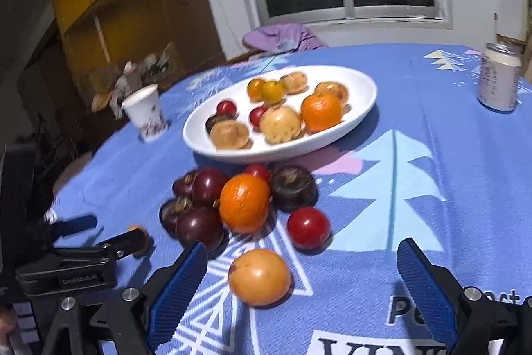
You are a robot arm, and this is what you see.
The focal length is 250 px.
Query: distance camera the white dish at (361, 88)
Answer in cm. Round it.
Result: That's 32 cm.
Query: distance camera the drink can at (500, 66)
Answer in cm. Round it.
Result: That's 23 cm.
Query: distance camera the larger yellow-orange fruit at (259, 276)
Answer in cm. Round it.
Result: That's 14 cm.
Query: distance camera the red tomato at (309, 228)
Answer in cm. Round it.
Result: That's 16 cm.
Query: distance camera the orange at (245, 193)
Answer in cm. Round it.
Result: That's 18 cm.
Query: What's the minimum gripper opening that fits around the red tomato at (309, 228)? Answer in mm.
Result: Looks like 28 mm.
